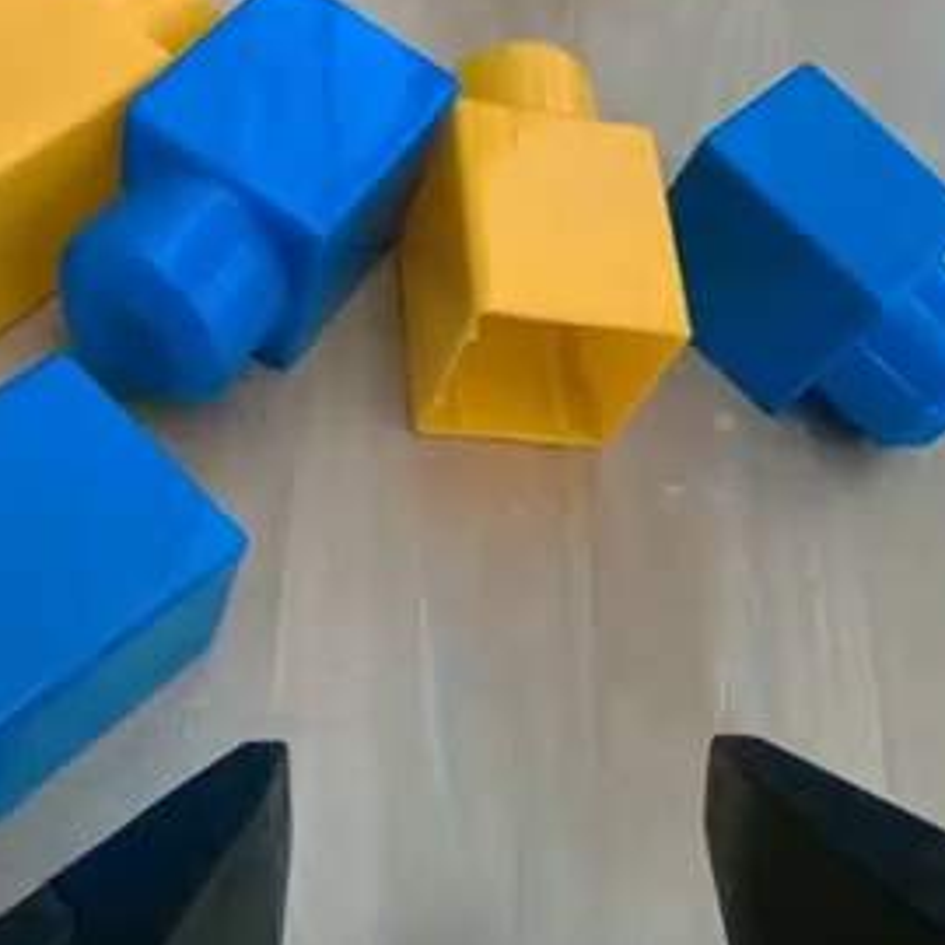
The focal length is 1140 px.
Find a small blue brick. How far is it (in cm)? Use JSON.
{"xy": [8, 568], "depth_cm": 11.5}
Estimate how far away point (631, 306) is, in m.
0.15
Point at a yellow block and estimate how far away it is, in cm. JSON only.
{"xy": [544, 302], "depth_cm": 14.7}
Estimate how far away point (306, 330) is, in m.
0.16
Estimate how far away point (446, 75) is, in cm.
16.0
